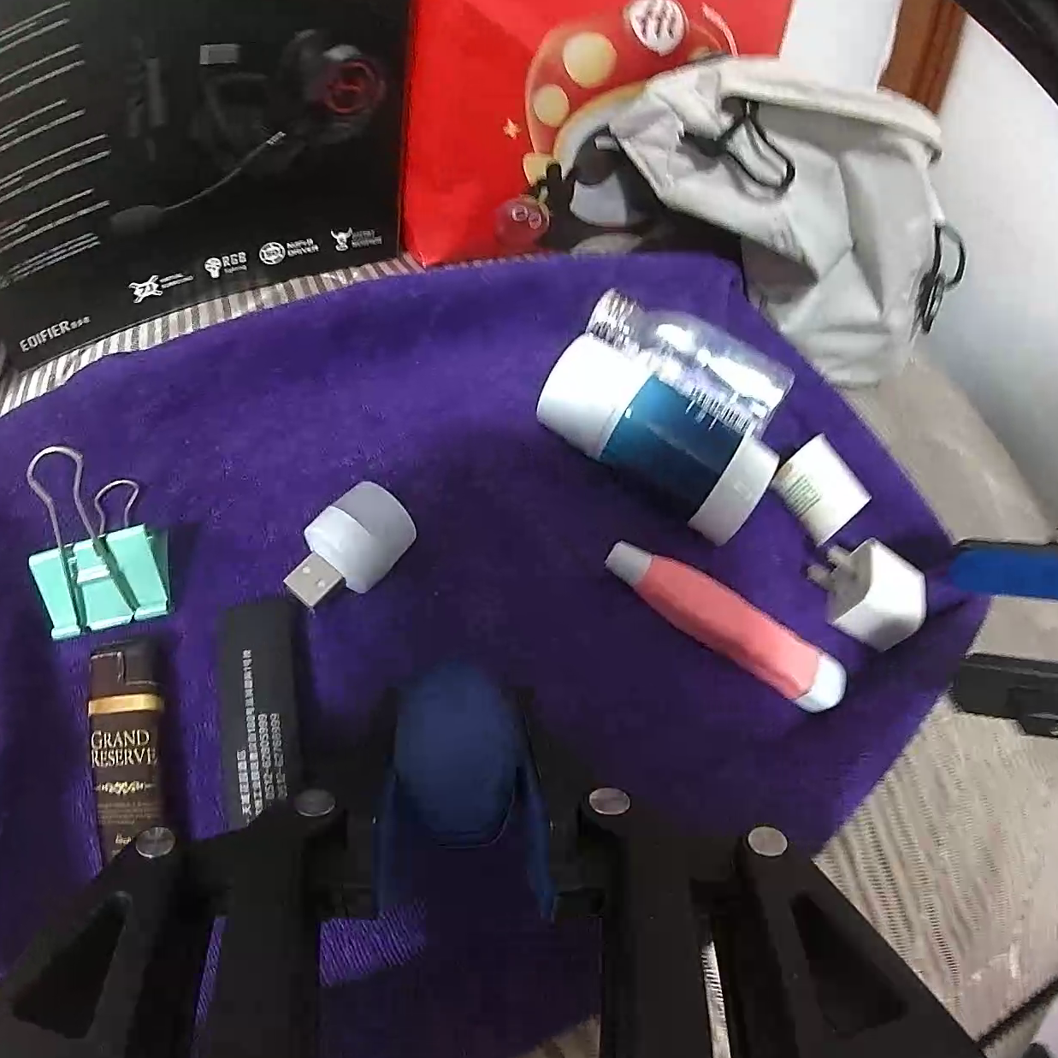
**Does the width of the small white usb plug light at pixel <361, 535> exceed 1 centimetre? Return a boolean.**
True

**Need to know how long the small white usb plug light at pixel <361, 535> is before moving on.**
Approximately 3.6 centimetres.

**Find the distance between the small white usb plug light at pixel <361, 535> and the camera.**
Approximately 12.8 centimetres.

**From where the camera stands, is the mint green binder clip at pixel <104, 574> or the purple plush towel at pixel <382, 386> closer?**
The mint green binder clip.

